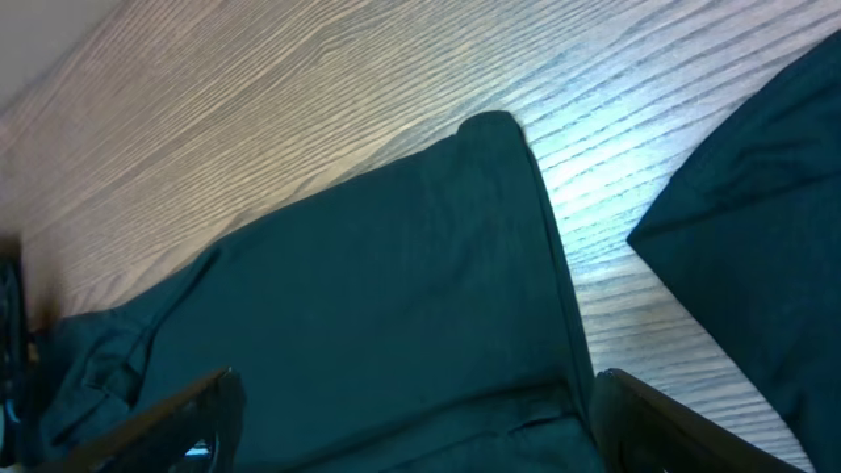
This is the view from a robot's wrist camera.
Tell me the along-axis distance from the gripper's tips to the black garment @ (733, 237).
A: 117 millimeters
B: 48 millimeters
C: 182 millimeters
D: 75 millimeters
A
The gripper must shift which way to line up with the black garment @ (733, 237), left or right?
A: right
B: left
A
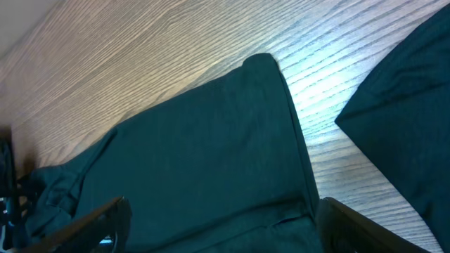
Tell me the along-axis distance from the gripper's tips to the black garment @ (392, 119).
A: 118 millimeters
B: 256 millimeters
A
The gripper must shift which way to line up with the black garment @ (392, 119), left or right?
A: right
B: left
A
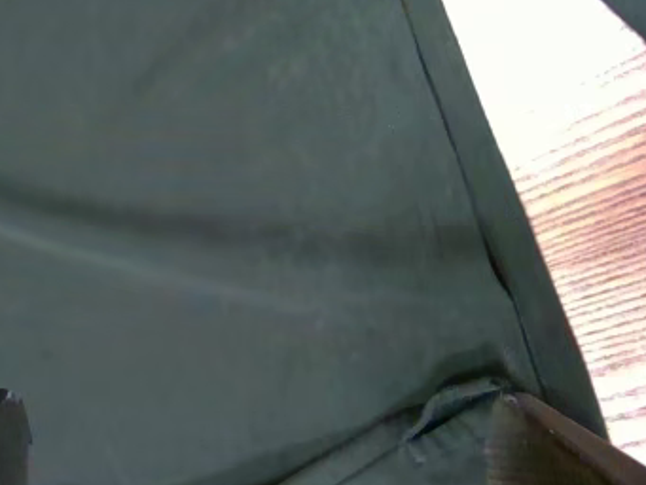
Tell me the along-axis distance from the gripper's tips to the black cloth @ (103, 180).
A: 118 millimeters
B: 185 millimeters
B
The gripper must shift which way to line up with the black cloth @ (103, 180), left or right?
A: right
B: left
B
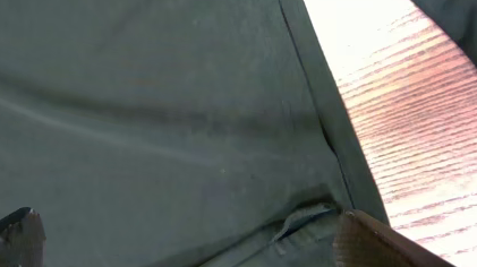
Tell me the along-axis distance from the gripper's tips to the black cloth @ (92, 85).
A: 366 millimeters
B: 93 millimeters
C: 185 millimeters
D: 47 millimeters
C
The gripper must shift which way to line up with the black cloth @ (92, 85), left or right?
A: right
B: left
B
